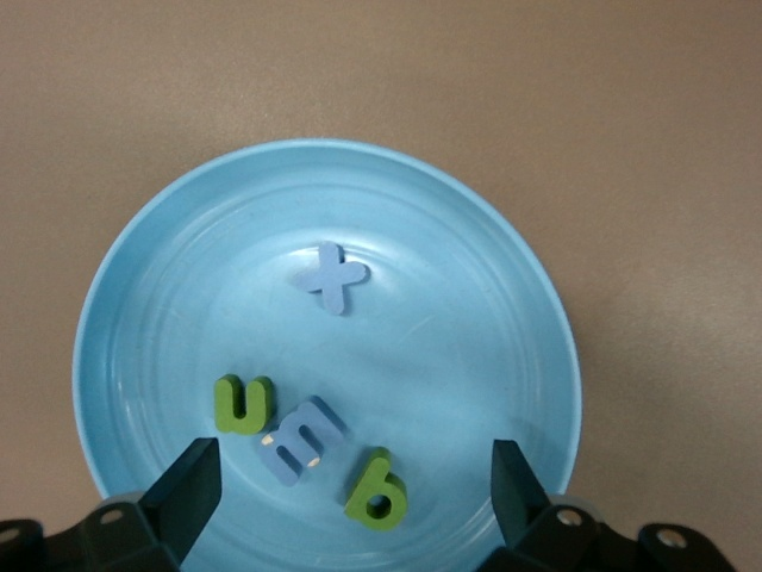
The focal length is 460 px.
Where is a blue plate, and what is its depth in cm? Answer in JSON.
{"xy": [451, 356], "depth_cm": 19.2}
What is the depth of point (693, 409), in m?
0.189
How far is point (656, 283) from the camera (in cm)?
18.6
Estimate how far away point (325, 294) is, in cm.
18.9
